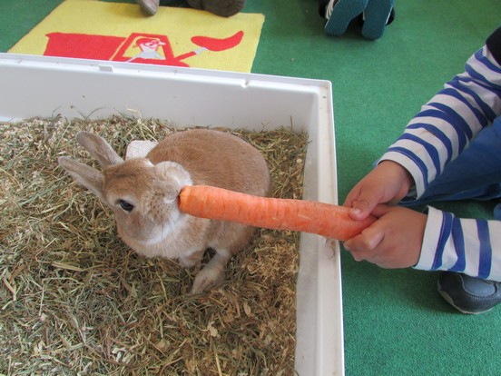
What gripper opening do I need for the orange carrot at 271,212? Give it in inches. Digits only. 1.3
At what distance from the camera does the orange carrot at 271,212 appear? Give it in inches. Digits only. 21.7
